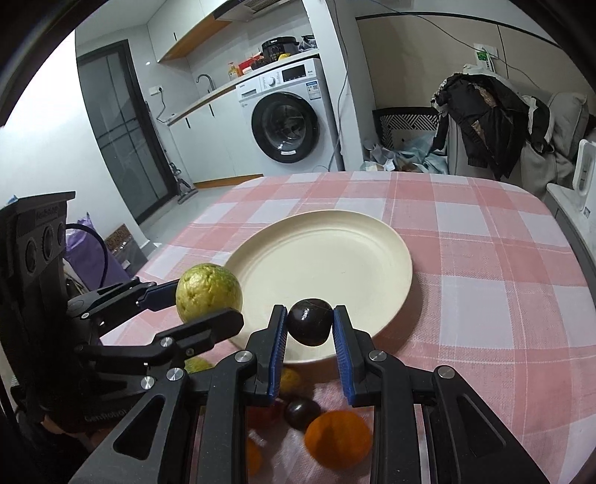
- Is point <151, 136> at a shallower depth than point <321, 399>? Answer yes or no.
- No
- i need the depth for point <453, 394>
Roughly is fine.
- Approximately 5 cm
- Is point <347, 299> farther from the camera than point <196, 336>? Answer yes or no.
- Yes
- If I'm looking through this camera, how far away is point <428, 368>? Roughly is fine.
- Approximately 14 cm
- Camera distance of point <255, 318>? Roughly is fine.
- Approximately 21 cm
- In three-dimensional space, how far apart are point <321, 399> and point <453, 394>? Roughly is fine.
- Approximately 11 cm
